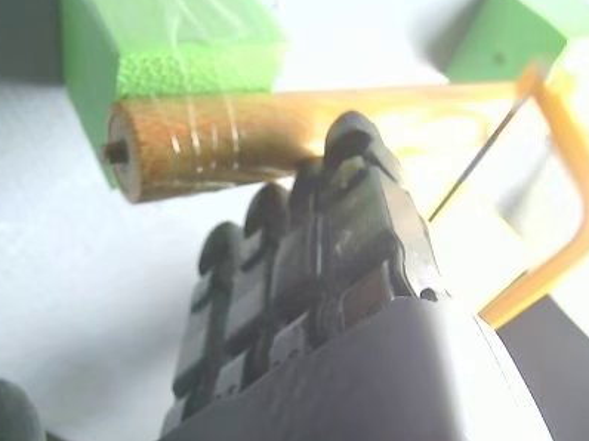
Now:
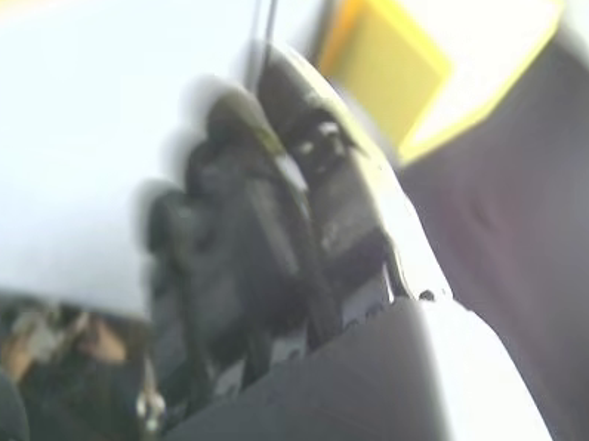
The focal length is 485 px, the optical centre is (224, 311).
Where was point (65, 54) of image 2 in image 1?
[151, 211]
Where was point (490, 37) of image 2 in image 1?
[480, 265]
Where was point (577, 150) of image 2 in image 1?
[534, 367]
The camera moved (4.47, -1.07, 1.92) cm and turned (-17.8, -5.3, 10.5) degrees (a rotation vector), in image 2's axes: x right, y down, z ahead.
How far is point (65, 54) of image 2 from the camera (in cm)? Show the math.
Match in image 1: (151, 211)
Lens distortion: small
With the camera's turn undone = (151, 211) rotated by (17.8, 5.3, -10.5) degrees = (157, 54)
Parallax in x = 157 - 65 = 92 px
Pixels from centre = 157 - 224 = -67 px
Depth = (focal length × move right - pixels from centre × move ahead) / parallax = (485 × 4.47 - (-67) × 1.92) / 92 = (2167.95 - (-128.64)) / 92 = 2296.59 / 92 = 25.0 cm
